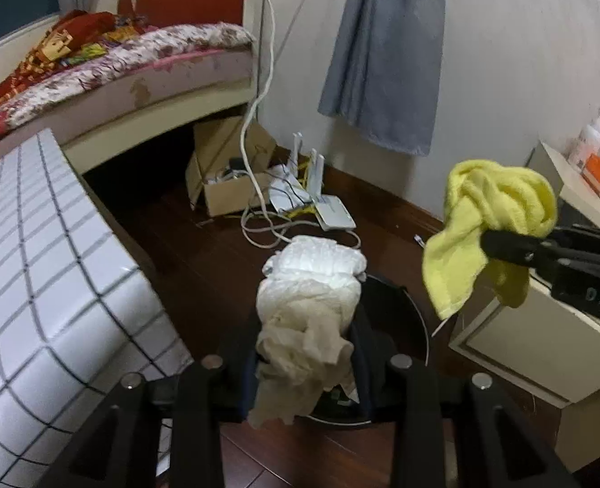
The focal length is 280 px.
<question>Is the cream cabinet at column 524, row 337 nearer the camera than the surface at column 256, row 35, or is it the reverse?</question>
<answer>the cream cabinet at column 524, row 337</answer>
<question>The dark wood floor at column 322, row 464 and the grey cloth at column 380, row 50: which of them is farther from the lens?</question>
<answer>the grey cloth</answer>
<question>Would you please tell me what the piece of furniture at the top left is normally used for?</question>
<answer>Sleeping or resting on</answer>
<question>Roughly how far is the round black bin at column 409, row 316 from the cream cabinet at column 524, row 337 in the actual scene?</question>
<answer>30.2cm</answer>
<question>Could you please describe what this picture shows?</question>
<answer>A black gripper holds a crumpled white wad over a dark round bin in a bedroom, while another black gripper on the right holds a yellow cloth.</answer>
